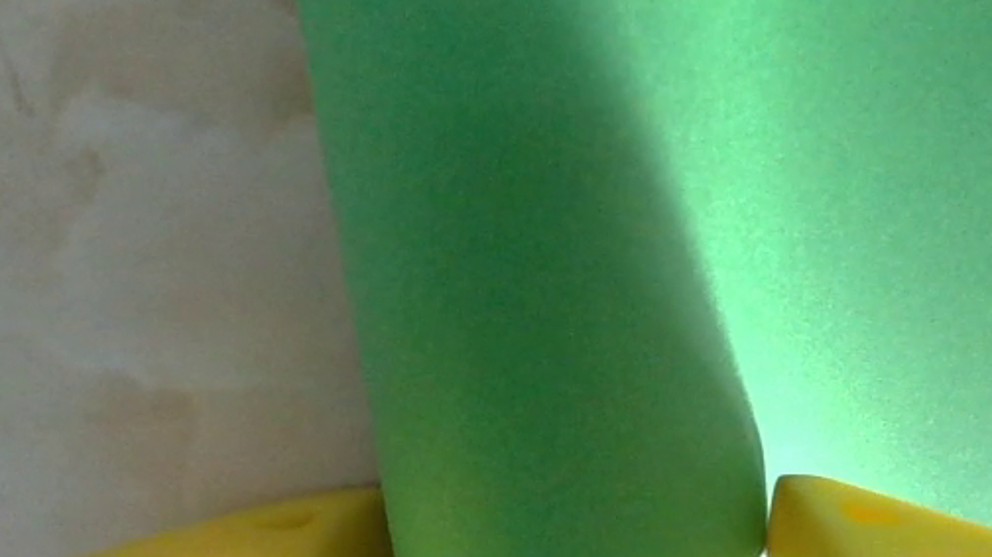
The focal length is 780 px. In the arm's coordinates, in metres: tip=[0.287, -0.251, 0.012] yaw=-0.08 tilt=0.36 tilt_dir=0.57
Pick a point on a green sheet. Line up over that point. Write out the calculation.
Green sheet: pixel (676, 30)
Going straight down, the gripper lands at: (576, 511)
Error right in the image ≈ 0.008 m
Error up in the image ≈ 0.057 m
Image right, in the arm's axes = (cos(yaw), sin(yaw)) = (cos(-0.08), sin(-0.08)) = (0.997, -0.080)
Image up, in the arm's axes = (-sin(yaw), cos(yaw)) = (0.080, 0.997)
Move = error right × image right + error up × image up = 0.008 × (0.997, -0.080) + 0.057 × (0.080, 0.997) = (0.013, 0.056) m
Target = tip + move = (0.287, -0.251) + (0.013, 0.056) = (0.300, -0.195) m
Distance to move = √(0.013² + 0.056²) = 0.057 m
Lined up to begin with (within 0.02 m)? 0.057 ≥ 0.02, so no
